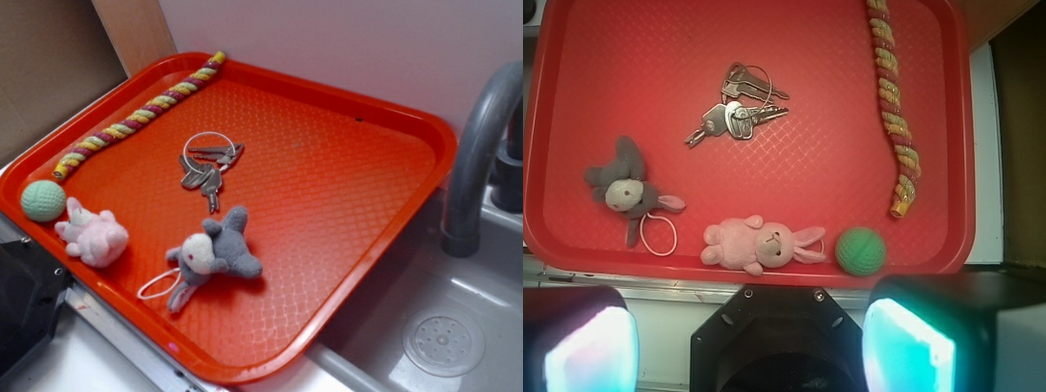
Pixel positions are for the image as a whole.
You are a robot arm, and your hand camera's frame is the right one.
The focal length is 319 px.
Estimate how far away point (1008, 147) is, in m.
0.296
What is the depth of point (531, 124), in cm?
29.8
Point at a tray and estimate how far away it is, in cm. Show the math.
Position in the image: (554, 230)
Endpoints: (528, 111), (967, 132)
Span in pixels = sqrt((967 - 528)**2 + (132 - 111)**2) = 440 px
Actual span ~ 42.2 cm
Depth = focal length * actual span / span in pixels = 319 * 42.2 / 440 = 30.6 cm
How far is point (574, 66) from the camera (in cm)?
31.4
